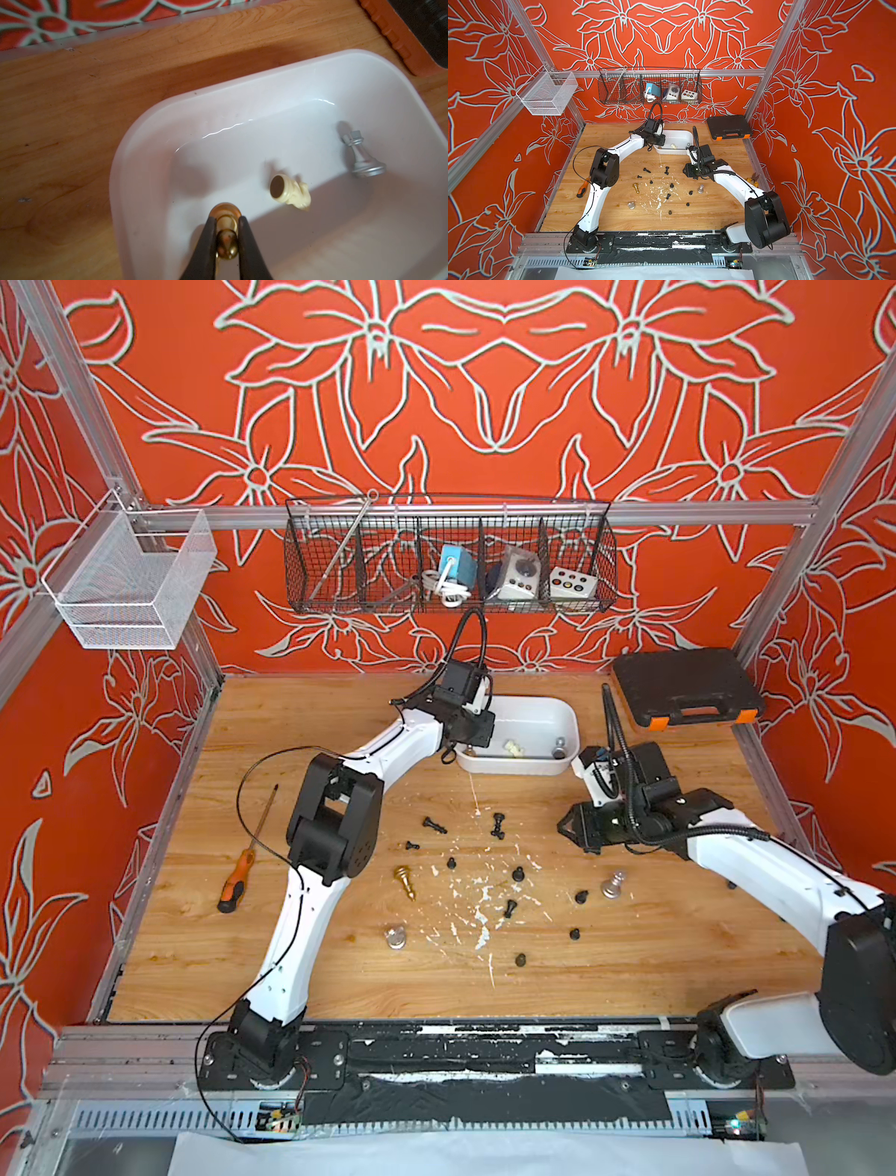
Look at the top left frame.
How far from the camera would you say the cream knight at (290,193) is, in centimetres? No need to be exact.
14
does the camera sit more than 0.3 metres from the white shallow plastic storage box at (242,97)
No.
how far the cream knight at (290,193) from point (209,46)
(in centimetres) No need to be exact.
18
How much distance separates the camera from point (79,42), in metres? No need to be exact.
0.17
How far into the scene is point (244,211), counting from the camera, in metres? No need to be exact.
0.15
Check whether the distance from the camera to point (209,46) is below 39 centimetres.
Yes.
